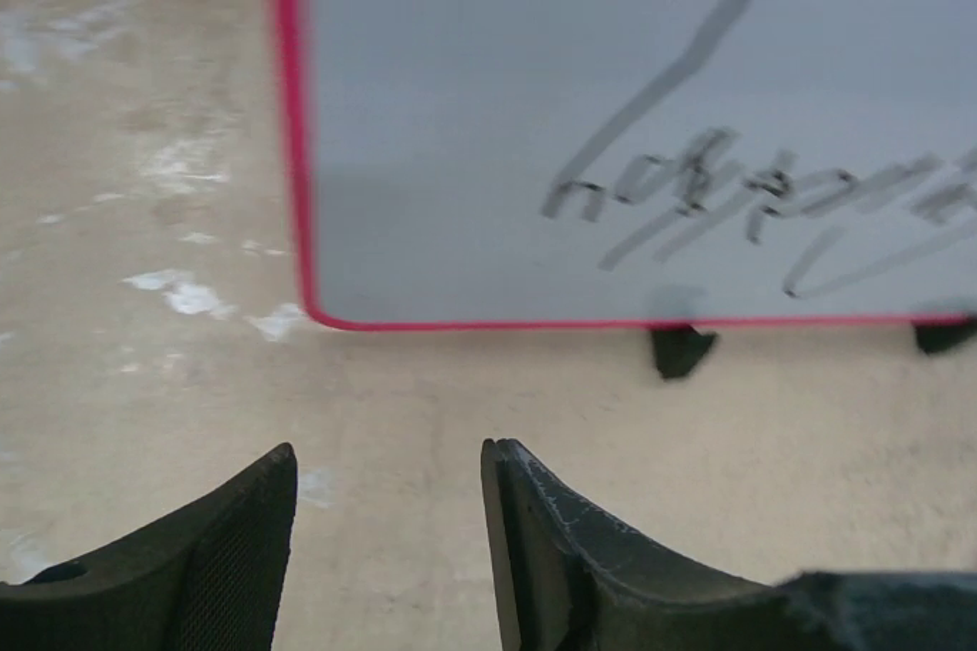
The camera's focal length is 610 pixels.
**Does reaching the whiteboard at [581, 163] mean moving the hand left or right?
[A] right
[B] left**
[A]

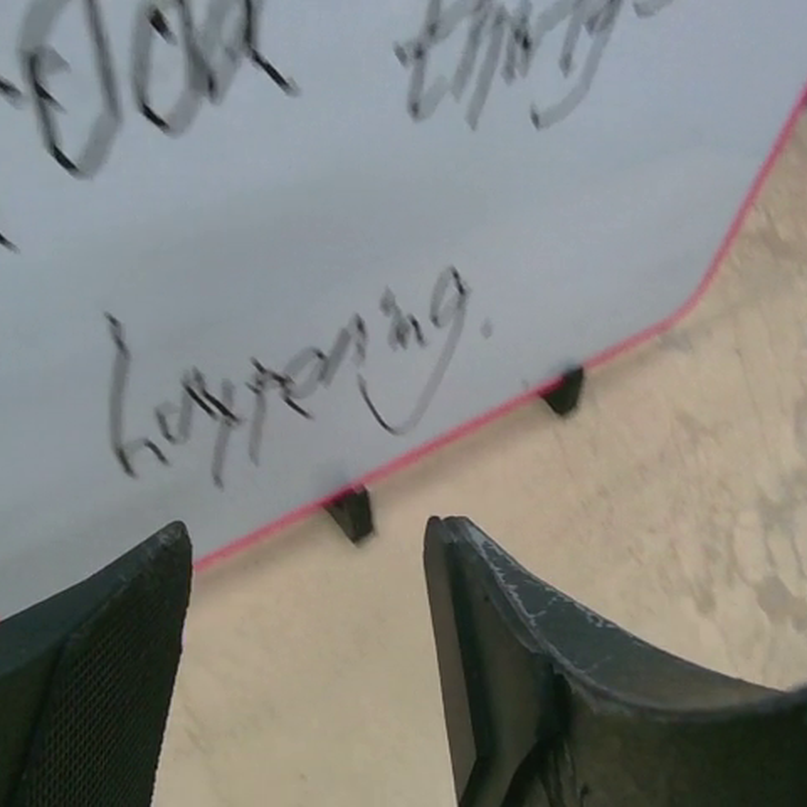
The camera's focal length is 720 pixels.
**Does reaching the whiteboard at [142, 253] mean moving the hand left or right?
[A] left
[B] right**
[A]

